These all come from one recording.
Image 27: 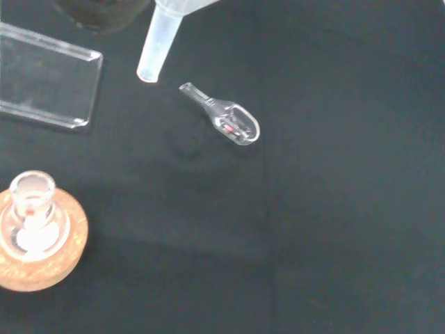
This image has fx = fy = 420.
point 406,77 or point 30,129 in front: Point 30,129.
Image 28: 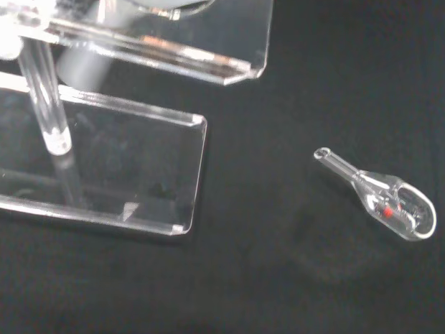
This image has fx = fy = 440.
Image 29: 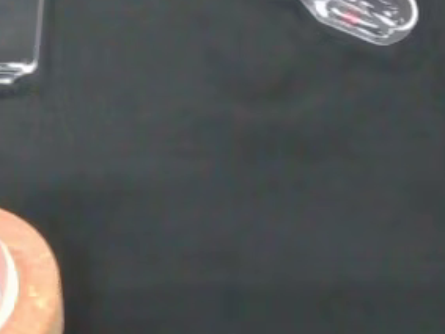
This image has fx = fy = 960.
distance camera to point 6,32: 46.8 cm.
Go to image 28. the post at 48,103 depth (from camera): 25.5 cm.
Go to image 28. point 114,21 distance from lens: 14.9 cm.
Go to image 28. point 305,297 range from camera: 31.0 cm.
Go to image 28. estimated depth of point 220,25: 15.8 cm.
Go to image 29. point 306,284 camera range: 40.8 cm.
